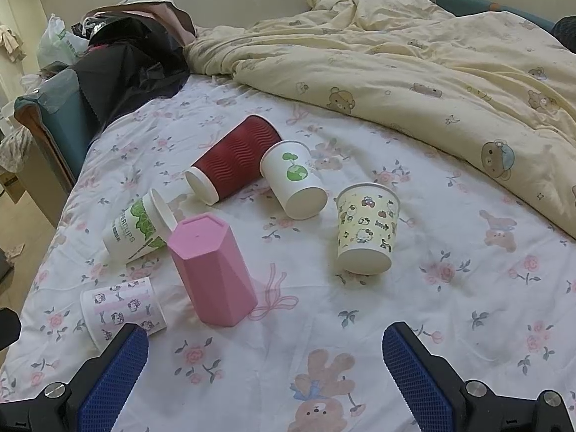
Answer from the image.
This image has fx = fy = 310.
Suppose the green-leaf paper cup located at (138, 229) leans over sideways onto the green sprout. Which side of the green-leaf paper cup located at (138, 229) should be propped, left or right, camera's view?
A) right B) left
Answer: A
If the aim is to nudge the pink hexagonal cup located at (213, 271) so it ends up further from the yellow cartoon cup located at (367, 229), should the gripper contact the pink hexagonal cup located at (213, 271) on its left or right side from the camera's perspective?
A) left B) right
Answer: B
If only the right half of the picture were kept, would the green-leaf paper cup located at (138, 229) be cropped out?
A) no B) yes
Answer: B
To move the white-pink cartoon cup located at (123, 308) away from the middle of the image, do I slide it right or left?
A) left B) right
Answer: A
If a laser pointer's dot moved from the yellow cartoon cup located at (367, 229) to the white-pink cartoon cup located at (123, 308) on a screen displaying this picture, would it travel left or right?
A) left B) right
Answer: A
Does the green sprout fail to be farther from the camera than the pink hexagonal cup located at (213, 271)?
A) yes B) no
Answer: B
